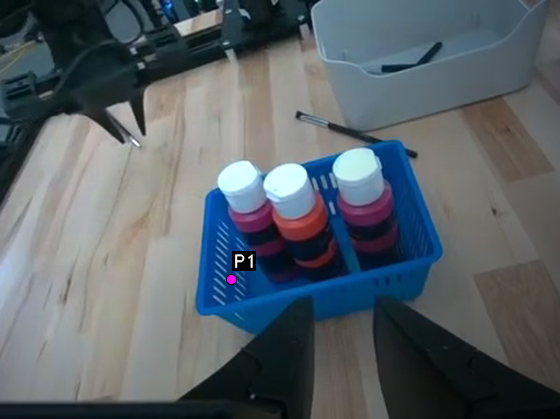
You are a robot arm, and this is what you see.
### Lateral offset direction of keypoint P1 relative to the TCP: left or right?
left

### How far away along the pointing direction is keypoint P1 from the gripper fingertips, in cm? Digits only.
18.7

